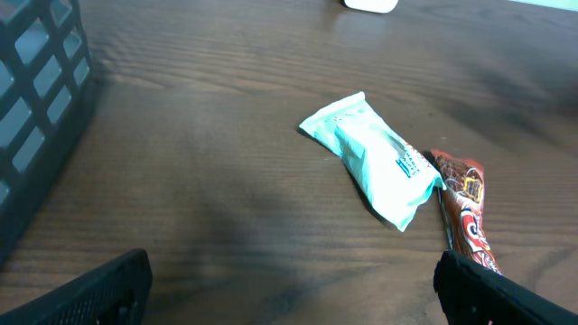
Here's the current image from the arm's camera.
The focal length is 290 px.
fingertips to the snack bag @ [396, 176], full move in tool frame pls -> right by 3.3 in; down by 1.5 in; forward by 5.1 in
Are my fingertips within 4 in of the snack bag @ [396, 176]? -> no
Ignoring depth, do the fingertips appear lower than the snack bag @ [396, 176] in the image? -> yes
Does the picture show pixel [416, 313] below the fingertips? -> yes
